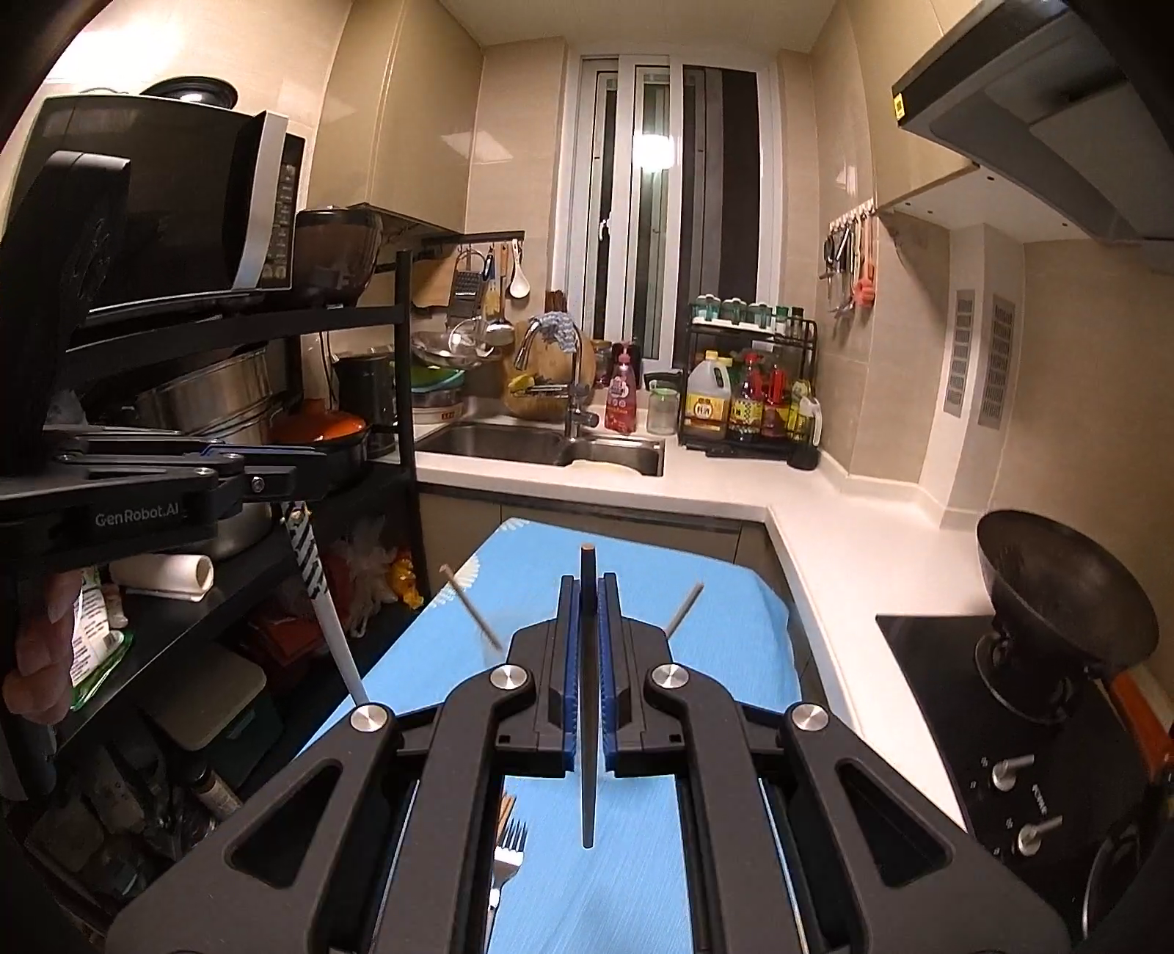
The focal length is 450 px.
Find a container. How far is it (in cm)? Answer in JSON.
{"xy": [706, 392], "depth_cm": 123.8}
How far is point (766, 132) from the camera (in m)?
1.111
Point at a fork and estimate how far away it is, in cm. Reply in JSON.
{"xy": [507, 856], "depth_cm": 28.1}
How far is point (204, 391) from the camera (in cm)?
45.7
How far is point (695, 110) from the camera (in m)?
1.151
